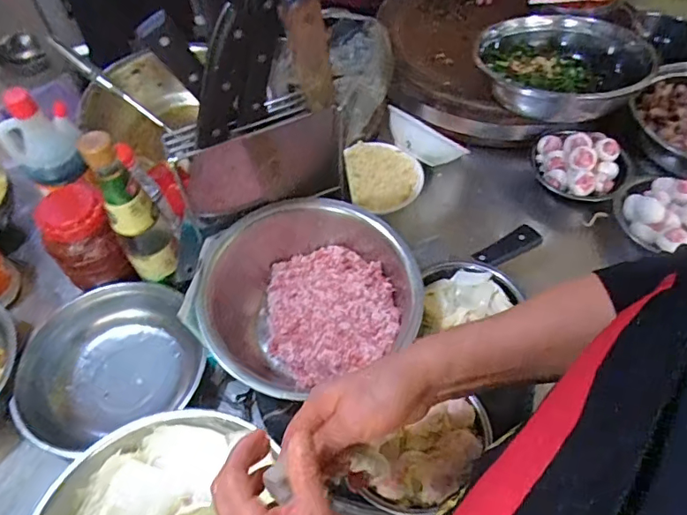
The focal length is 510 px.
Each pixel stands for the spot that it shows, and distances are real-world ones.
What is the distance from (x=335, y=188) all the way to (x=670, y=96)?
647 millimetres

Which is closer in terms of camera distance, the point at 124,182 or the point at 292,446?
the point at 292,446

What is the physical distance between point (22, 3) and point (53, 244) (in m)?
1.663

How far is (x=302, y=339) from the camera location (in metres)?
0.578

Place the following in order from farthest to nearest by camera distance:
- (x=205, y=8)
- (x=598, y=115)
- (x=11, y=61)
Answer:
1. (x=11, y=61)
2. (x=205, y=8)
3. (x=598, y=115)

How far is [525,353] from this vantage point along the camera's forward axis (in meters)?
0.382

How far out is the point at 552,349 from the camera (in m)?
0.377

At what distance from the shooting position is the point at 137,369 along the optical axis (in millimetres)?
640

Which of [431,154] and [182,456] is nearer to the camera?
[182,456]

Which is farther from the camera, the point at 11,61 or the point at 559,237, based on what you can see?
the point at 11,61

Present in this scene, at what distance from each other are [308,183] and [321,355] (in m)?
0.195

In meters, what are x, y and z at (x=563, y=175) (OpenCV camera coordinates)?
(0.330, -0.122, 0.764)

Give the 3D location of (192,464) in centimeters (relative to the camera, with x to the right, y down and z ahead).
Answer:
(-15.8, 21.6, 53.4)

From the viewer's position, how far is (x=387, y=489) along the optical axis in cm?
46.9

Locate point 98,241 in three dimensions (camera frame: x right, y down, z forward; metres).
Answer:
(-0.295, -0.020, 0.614)

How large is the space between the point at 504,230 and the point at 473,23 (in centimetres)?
55.5

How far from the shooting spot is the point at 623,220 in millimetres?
720

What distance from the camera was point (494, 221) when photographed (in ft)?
2.604

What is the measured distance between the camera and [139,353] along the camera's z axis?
64.6cm

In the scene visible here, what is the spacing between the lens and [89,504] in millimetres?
512

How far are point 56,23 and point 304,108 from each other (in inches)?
67.36

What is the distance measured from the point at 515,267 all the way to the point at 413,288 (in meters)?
0.303

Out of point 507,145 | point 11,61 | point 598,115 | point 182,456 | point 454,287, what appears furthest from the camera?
point 11,61
